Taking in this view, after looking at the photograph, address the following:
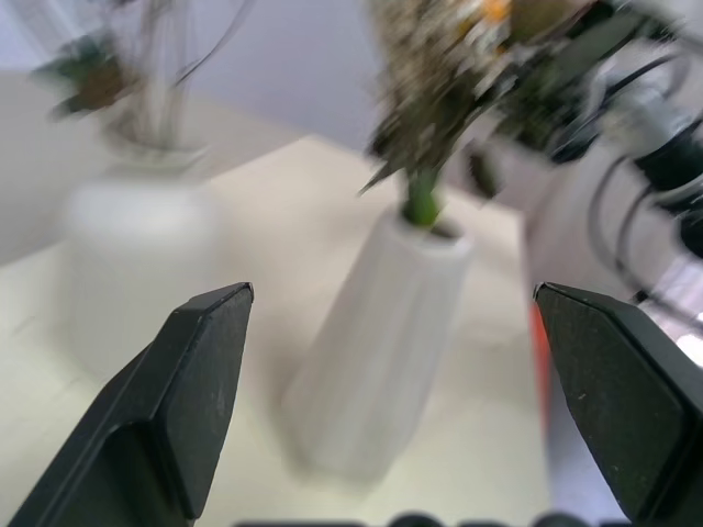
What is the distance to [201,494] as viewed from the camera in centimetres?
7.1

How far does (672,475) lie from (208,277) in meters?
0.210

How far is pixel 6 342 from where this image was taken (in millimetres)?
238

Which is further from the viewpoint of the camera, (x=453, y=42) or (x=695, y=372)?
(x=453, y=42)

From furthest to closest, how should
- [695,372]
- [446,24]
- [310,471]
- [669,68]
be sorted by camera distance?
1. [669,68]
2. [310,471]
3. [446,24]
4. [695,372]

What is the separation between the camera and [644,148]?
0.373m

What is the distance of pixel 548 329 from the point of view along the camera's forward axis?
0.330 ft

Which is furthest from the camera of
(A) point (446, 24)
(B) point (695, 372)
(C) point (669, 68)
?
(C) point (669, 68)

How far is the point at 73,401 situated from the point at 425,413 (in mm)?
203

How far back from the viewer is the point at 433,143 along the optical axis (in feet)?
0.549

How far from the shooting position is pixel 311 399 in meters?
0.217

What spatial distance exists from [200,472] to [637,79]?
44.8cm

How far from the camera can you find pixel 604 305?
0.260 feet

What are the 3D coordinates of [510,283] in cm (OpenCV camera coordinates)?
(17.5, 2.0, 47.9)

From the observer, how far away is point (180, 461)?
0.063 m

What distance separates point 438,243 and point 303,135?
59.4cm

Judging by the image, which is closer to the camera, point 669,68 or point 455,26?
point 455,26

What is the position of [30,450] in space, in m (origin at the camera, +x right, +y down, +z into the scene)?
(-0.149, 0.085, 0.196)

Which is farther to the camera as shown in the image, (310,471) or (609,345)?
(310,471)

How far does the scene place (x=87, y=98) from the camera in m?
0.182

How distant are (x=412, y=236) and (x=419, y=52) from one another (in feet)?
0.228

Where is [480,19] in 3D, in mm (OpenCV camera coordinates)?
(44, -85, 147)

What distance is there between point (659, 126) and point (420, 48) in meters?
0.322
